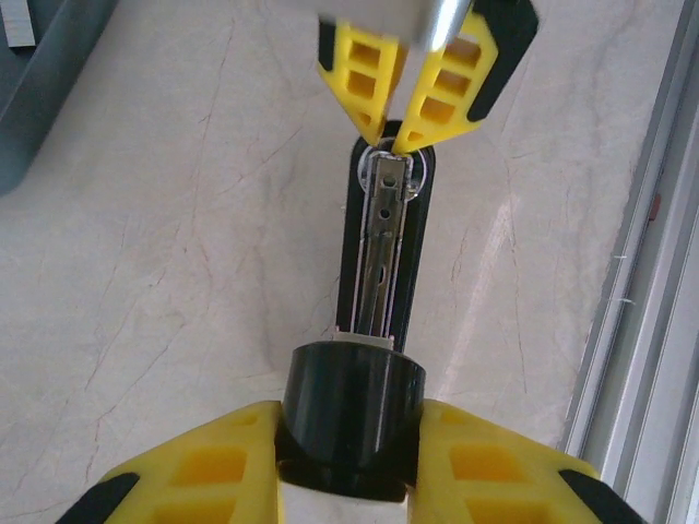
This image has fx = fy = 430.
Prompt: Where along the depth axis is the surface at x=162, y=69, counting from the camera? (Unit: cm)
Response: 23.6 cm.

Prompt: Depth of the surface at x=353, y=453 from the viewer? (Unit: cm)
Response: 6.9 cm.

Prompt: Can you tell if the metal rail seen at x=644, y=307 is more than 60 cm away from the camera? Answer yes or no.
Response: No.

